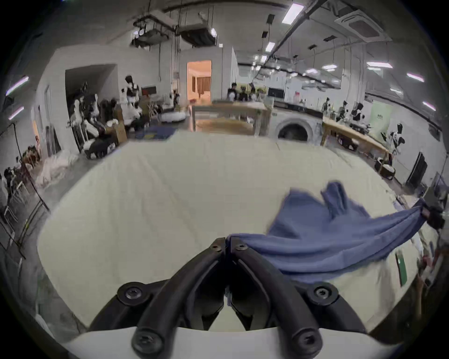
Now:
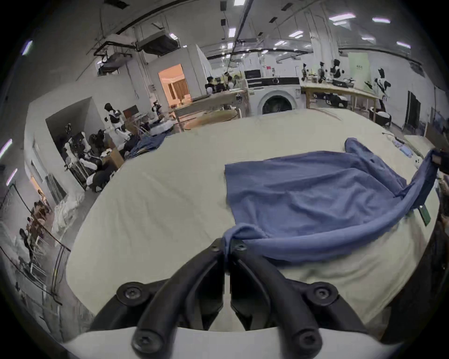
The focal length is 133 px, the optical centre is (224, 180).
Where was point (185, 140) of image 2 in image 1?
[195, 142]
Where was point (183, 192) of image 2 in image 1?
[186, 200]
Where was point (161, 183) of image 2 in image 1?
[162, 180]
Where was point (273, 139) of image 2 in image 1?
[287, 169]
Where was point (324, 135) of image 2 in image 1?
[335, 178]
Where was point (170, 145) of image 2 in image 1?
[179, 141]
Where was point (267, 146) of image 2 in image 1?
[280, 175]
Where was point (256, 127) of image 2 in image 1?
[272, 150]
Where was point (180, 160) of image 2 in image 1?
[188, 160]
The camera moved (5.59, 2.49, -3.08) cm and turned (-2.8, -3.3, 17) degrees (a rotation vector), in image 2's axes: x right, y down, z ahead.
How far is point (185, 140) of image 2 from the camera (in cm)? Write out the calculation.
In image 1: (195, 142)
Lens distortion: small
Without the rotation = (195, 142) rotated by (2.8, 3.3, -17) degrees = (192, 145)
Shift in x = 192 − 185 = 7 px, too small to triangulate
Depth by eye ≈ 74.0 cm
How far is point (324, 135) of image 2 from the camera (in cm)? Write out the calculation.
In image 1: (335, 178)
Lens distortion: too large to triangulate
Depth by eye ≈ 48.2 cm
